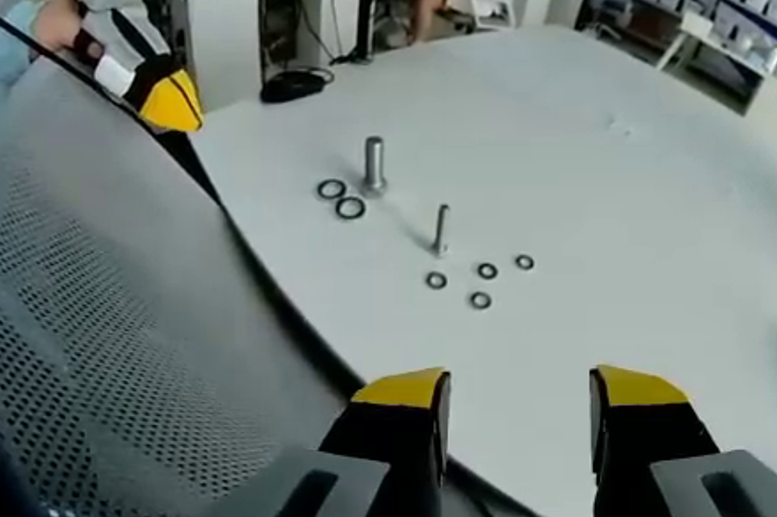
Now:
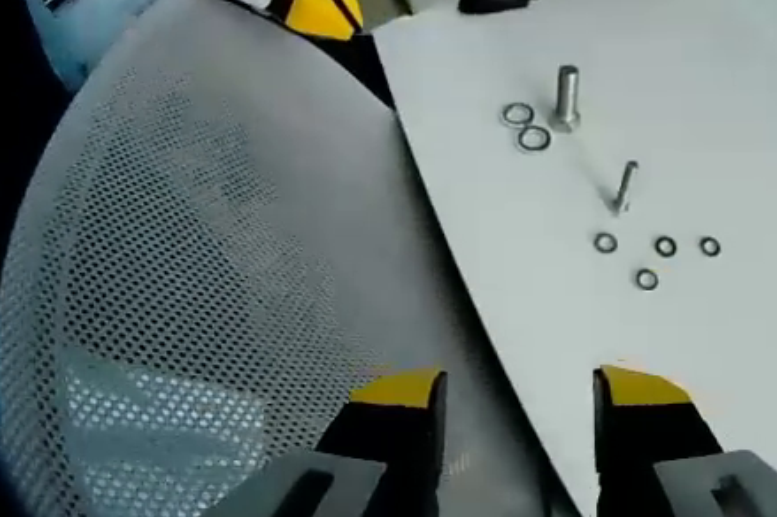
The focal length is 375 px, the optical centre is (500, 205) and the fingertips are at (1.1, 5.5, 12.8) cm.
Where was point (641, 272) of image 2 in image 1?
[474, 295]
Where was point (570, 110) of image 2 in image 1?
[378, 177]
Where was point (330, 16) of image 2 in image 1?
[179, 109]
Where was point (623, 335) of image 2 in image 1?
[477, 350]
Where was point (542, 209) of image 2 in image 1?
[373, 266]
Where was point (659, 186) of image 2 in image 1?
[468, 225]
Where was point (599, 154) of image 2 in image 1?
[410, 210]
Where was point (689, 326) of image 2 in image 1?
[529, 328]
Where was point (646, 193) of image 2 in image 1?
[459, 233]
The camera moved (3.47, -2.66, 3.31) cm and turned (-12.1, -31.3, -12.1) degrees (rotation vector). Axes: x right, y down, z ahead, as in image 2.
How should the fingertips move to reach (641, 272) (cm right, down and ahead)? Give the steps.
Same point in image 1: (474, 295)
Lens distortion: small
With the camera's turn undone = (474, 295) rotated by (12.1, 31.3, 12.1) degrees = (678, 233)
Parallax in y = 233 - 272 = -39 px
Pixels from centre = 233 - 205 = 28 px
Depth = (focal length * move down - pixels from centre * move ahead) / parallax = (375 * (-2.66) - 28 * 3.31) / (-39) = (-997.5 - 92.68) / (-39) = -1090.18 / (-39) = 28.0 cm
Right of the camera: about 11.2 cm
Down from the camera: about 5.4 cm
From the fingertips = (right, down, depth) - fingertips = (11.2, 5.4, 28.0) - (1.1, 5.5, 12.8) = (10.1, -0.1, 15.2) cm
Between the fingers? no
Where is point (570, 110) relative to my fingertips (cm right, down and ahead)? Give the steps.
Same point in image 1: (378, 177)
Lens distortion: too large to triangulate
Depth: about 34.6 cm
Right of the camera: about 6.7 cm
Down from the camera: about -9.0 cm
From the fingertips = (right, down, depth) - fingertips = (6.7, -9.0, 34.6) - (1.1, 5.5, 12.8) = (5.6, -14.5, 21.8) cm
Between the fingers? no
